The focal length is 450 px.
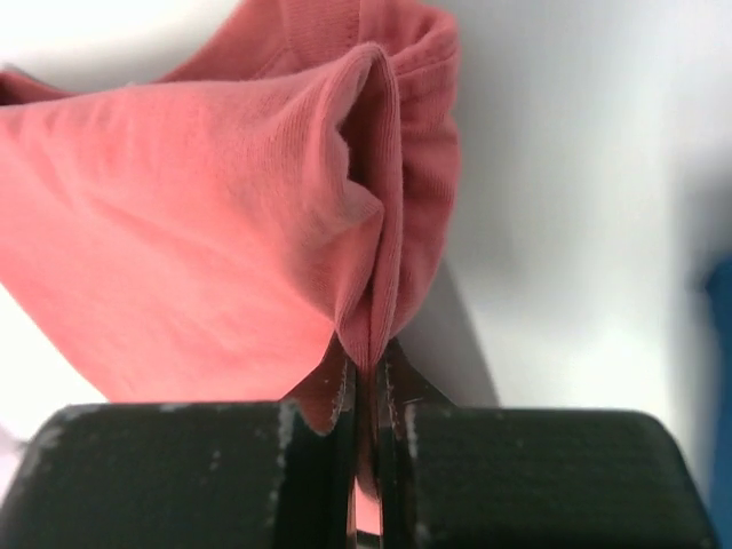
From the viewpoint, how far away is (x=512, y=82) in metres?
0.13

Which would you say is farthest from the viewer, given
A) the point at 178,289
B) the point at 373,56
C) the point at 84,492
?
the point at 178,289

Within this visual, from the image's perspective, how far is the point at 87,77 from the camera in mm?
194

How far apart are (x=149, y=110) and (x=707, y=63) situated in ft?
0.55

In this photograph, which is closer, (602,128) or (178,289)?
(602,128)

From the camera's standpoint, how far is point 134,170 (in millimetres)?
168

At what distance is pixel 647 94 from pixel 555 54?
0.03m

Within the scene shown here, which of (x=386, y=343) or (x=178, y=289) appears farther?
(x=178, y=289)

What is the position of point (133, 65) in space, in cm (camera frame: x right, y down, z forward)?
(-9.7, -8.7, 18.0)

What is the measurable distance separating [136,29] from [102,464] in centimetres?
18.8

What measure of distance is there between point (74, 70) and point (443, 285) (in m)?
0.19

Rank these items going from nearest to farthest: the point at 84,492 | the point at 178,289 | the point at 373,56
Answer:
the point at 84,492 → the point at 373,56 → the point at 178,289

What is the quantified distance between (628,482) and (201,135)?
0.15 metres

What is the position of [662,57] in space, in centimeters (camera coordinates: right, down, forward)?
(7.4, -5.6, 11.1)

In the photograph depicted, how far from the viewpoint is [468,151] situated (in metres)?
0.14

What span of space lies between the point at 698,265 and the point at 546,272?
0.148ft

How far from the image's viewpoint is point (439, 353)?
20.4 cm

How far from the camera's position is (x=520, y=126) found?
0.13m

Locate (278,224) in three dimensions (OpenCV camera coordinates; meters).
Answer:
(-0.031, -0.018, 0.150)

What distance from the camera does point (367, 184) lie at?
5.46 inches

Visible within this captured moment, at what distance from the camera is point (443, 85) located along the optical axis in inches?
5.17

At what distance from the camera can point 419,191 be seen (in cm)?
14.5
